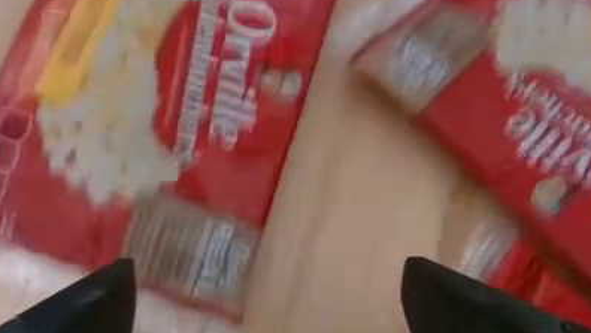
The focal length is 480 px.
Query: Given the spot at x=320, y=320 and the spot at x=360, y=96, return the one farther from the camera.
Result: The spot at x=360, y=96
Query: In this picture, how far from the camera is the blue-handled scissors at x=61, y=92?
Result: No blue-handled scissors in view, so I can't say.
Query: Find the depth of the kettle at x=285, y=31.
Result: No kettle in view, so I can't say.
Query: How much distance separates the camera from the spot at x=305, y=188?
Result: 16.9 cm
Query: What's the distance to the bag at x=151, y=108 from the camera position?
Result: 15.5 cm
